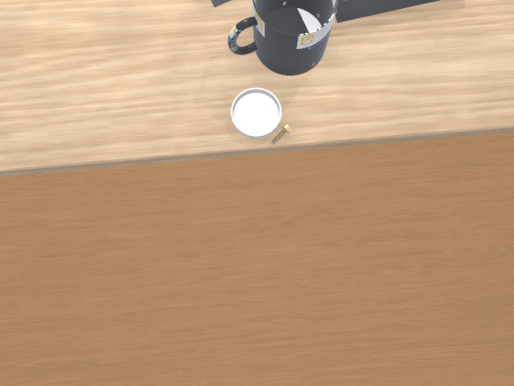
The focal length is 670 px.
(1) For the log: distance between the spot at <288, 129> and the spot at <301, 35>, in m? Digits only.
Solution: 0.130
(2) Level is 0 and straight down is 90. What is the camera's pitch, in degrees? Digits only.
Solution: 79
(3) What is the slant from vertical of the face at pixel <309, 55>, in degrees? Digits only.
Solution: 1
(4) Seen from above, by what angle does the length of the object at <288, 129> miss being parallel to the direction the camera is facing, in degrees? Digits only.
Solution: 44
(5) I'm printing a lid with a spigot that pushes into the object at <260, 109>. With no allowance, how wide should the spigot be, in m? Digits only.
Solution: 0.056
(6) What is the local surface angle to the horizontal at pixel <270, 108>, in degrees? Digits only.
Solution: 0
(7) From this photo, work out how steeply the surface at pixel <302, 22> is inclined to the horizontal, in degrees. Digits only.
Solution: 0
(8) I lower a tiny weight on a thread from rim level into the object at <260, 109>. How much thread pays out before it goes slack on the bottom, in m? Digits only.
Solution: 0.011
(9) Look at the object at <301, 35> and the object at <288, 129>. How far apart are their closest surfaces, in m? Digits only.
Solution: 0.063
